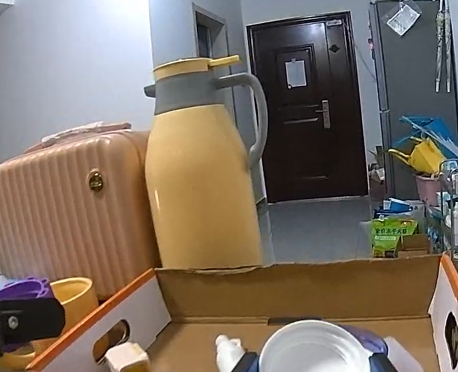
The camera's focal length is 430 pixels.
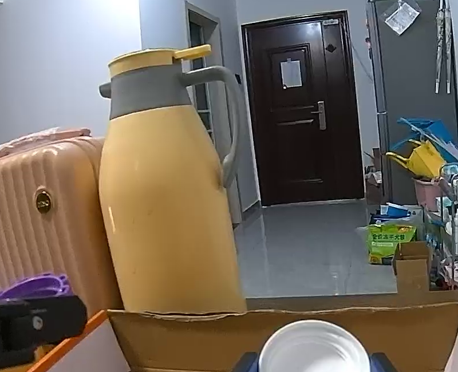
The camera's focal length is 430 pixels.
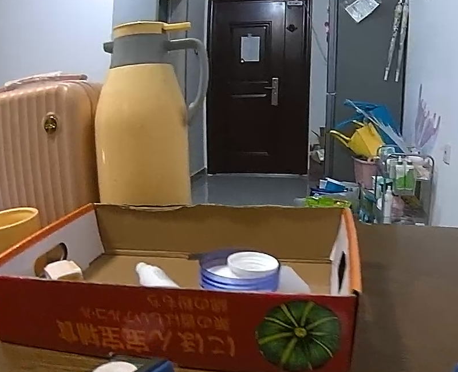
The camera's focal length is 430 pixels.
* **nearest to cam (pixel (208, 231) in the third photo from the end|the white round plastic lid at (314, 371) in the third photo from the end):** the white round plastic lid at (314, 371) in the third photo from the end
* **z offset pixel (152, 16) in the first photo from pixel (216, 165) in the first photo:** 2.33 metres
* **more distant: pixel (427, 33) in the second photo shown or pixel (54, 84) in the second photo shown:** pixel (54, 84) in the second photo shown
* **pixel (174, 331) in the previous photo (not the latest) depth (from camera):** 0.37 metres
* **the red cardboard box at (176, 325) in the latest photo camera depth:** 0.29 metres
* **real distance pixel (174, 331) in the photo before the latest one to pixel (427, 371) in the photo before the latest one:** 0.22 metres
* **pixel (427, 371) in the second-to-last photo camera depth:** 0.29 metres
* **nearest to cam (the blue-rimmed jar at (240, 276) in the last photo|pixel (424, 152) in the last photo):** the blue-rimmed jar at (240, 276) in the last photo
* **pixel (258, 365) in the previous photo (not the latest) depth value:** 0.13 metres
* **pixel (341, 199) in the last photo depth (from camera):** 2.79 metres
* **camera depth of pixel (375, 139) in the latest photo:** 2.55 metres
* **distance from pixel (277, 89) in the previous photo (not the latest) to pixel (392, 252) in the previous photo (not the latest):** 2.75 metres
